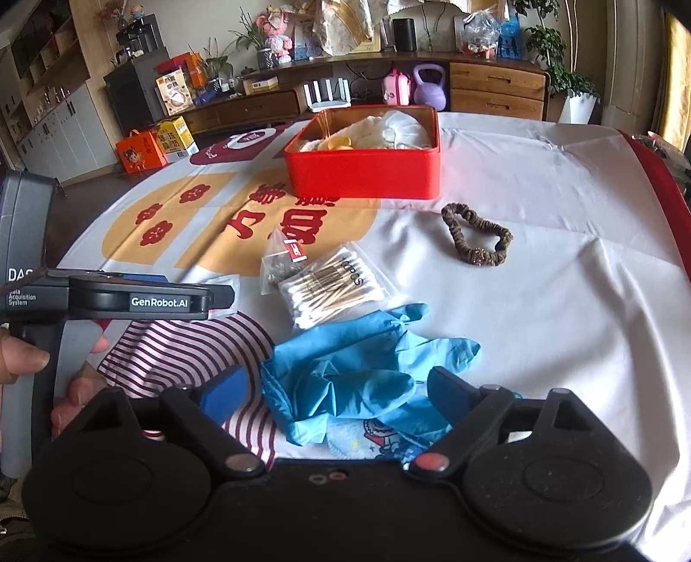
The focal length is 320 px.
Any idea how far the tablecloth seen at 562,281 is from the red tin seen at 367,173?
about 23.2 centimeters
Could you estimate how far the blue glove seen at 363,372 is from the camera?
about 18.1 centimeters
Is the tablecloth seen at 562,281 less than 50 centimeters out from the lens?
yes
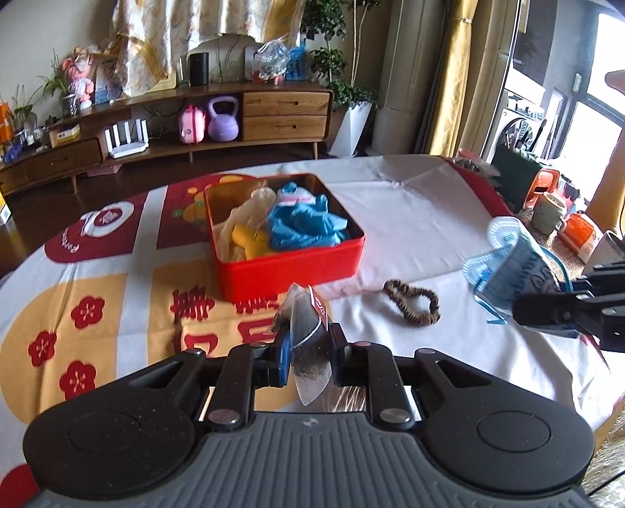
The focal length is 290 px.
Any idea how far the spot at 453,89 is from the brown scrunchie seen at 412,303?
about 163.3 centimeters
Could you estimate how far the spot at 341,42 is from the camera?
about 142.8 centimeters
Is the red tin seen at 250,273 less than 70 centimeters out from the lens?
yes
